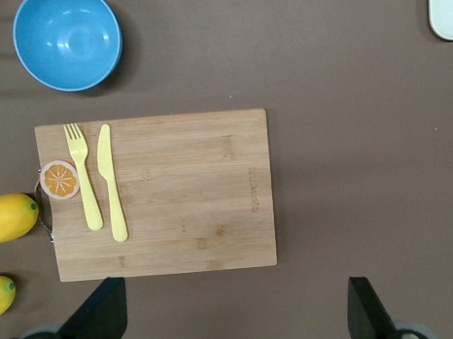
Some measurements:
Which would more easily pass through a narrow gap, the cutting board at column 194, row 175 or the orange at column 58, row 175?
the orange
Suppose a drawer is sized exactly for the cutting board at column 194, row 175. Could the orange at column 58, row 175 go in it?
yes
